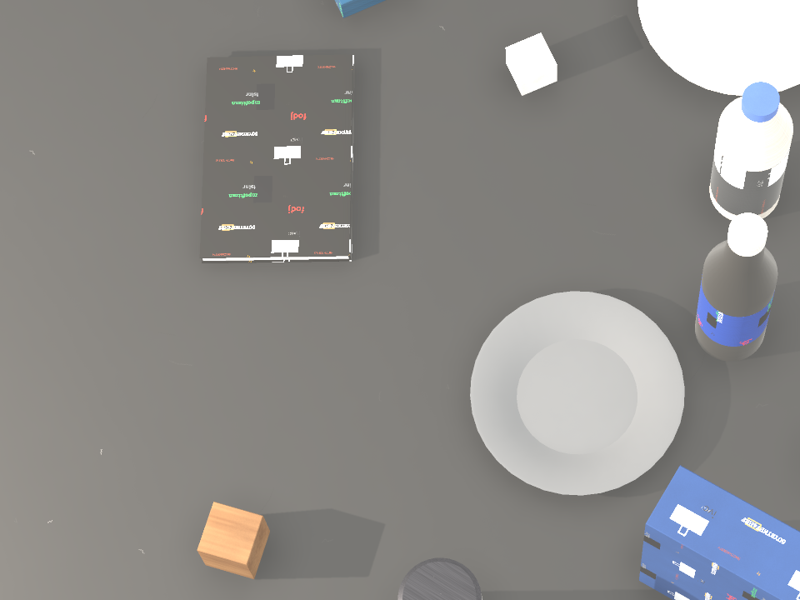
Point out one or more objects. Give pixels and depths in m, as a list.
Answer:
- plate (577, 392): 2.130 m

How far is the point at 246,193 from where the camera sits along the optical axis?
7.220ft

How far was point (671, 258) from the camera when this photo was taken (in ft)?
7.12

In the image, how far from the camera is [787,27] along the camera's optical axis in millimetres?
2232

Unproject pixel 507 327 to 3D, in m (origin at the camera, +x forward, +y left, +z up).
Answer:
(2.141, -0.092, -0.024)

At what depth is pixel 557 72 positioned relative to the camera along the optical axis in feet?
7.27

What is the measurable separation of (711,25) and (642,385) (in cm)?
34.5

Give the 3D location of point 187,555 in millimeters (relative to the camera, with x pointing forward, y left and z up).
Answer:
(2107, 180, -216)

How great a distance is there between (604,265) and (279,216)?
0.29 m

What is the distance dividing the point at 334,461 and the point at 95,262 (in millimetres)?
283

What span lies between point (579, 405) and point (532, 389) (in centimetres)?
4.3

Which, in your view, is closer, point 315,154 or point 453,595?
point 453,595

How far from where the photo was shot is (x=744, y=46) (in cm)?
211.6

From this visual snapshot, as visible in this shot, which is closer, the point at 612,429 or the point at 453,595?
the point at 453,595

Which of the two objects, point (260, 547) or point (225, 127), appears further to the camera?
point (225, 127)

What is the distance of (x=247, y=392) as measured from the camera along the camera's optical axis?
7.063ft

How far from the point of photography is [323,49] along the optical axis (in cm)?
225.8

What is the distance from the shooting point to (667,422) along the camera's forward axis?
210.4 cm
